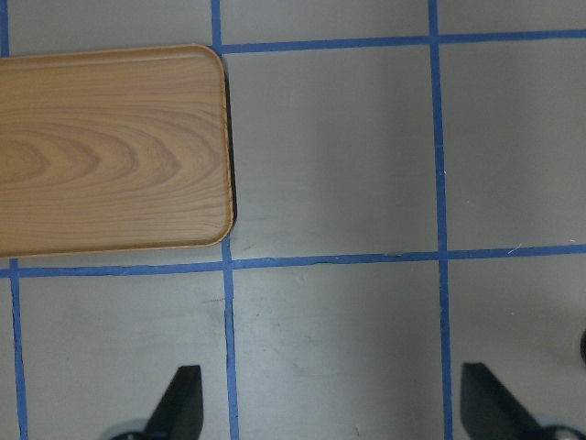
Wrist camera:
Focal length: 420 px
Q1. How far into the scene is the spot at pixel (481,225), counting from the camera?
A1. 475 mm

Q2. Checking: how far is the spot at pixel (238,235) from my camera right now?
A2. 477 mm

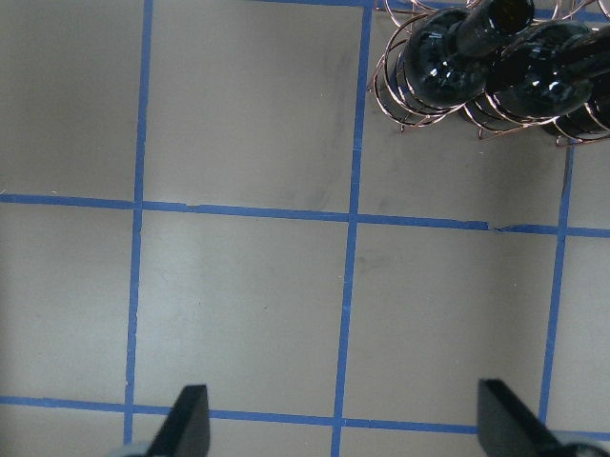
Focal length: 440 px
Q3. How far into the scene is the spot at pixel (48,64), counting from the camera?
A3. 491 mm

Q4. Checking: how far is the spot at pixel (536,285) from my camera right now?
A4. 505 mm

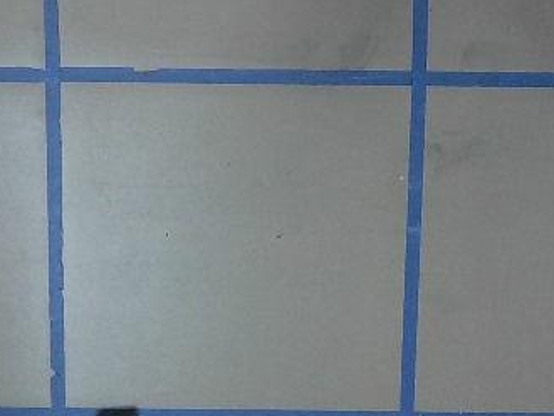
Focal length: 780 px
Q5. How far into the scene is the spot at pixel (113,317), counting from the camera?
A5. 557 mm

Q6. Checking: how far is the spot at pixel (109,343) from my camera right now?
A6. 561 mm

